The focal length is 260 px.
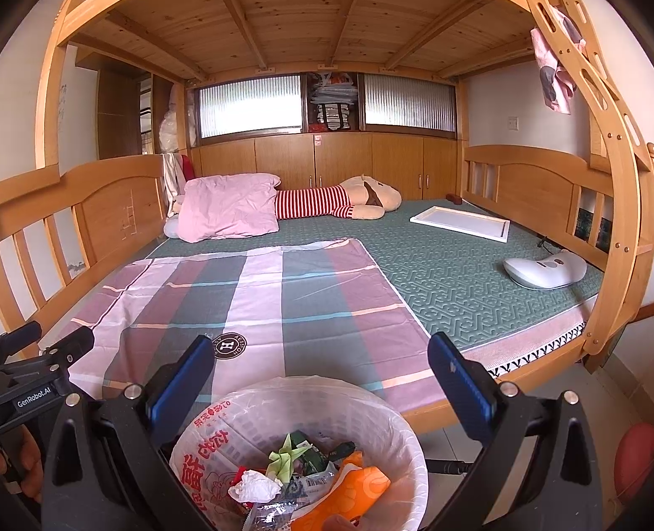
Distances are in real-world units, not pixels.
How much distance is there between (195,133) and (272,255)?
4.110 ft

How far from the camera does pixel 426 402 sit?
35.3 cm

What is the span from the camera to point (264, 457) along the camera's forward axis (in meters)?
0.317

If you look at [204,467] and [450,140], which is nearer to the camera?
[204,467]

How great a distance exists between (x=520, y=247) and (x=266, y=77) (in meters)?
1.760

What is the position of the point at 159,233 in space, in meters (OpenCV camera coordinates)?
(-0.876, -0.168, 1.145)

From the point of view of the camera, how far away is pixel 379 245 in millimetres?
958

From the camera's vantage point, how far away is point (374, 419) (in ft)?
0.879

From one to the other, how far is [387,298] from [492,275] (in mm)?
382

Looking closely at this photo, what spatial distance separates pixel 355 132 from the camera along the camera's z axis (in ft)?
5.018

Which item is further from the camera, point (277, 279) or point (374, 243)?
point (374, 243)

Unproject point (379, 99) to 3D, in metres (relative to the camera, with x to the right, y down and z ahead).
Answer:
(0.361, -1.132, 1.479)

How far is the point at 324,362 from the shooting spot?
0.439 metres

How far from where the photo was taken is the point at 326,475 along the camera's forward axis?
0.850 feet

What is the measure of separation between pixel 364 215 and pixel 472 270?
0.671 m

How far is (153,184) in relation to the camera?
1.064 m

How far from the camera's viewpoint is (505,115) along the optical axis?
1094 mm

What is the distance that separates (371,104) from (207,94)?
1.142 metres

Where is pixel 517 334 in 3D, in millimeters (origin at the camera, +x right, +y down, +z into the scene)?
(426, 155, 448)

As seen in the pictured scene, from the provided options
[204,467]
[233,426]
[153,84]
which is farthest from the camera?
[153,84]

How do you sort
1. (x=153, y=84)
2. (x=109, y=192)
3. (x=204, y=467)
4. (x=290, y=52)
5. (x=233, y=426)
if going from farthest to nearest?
(x=153, y=84) → (x=290, y=52) → (x=109, y=192) → (x=233, y=426) → (x=204, y=467)

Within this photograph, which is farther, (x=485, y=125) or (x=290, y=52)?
(x=485, y=125)

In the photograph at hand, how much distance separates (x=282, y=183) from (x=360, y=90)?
33.37 inches
